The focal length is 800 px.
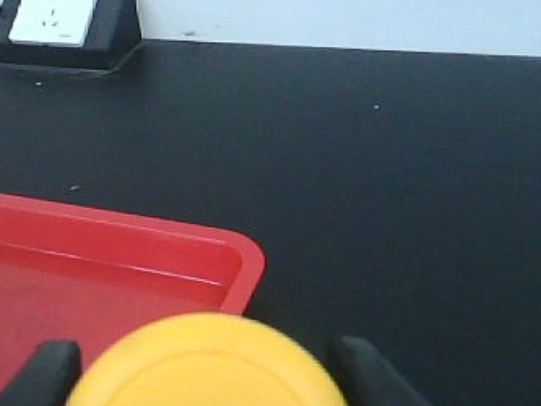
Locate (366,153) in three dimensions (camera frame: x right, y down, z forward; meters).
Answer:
(0.080, -0.042, 0.679)

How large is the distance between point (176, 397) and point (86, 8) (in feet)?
2.660

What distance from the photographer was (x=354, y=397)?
0.333ft

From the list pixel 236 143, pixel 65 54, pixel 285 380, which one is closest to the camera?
pixel 285 380

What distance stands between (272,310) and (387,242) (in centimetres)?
10.8

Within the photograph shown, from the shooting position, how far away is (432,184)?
637 mm

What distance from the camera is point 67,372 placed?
0.104 metres

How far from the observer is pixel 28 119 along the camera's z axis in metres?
0.754

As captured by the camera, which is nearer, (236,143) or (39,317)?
(39,317)

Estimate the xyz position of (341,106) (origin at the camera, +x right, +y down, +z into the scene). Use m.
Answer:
(0.066, -0.090, 0.751)

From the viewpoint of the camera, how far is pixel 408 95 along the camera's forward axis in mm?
763

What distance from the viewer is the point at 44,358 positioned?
10.6 cm

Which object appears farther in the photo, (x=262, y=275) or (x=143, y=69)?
(x=143, y=69)

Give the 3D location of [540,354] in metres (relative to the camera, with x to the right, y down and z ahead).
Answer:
(0.156, 0.089, 0.484)

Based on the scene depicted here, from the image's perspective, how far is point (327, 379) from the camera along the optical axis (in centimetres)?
10.2

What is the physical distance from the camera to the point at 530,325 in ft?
1.654

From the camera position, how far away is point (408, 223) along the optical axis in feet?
1.954

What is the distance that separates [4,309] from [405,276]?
26.9 centimetres

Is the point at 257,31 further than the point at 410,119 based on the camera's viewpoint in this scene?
Yes

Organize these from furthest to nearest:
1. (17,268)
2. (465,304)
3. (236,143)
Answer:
(236,143) > (17,268) > (465,304)

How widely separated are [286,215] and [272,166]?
73mm

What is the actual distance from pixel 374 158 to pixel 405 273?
15.1cm

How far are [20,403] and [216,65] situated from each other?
762 millimetres
